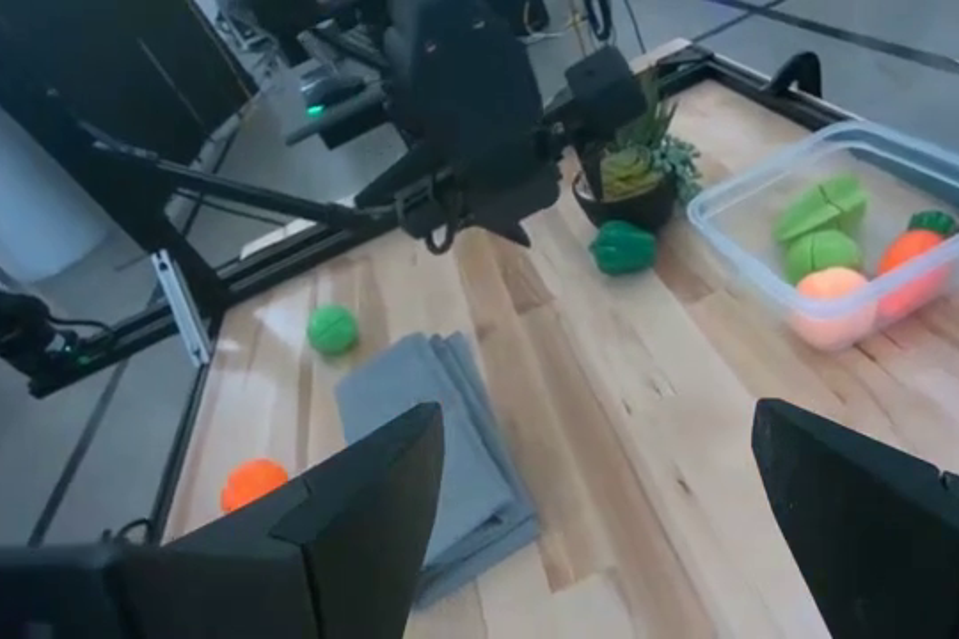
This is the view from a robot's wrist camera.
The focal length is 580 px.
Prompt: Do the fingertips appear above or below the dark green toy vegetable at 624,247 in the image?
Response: In the image, the fingertips are below the dark green toy vegetable at 624,247.

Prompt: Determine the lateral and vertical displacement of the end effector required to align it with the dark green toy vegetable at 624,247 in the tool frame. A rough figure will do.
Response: You'd move 6 cm right and 6 cm down.

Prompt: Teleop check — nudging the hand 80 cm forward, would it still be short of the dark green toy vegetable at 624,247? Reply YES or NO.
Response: NO

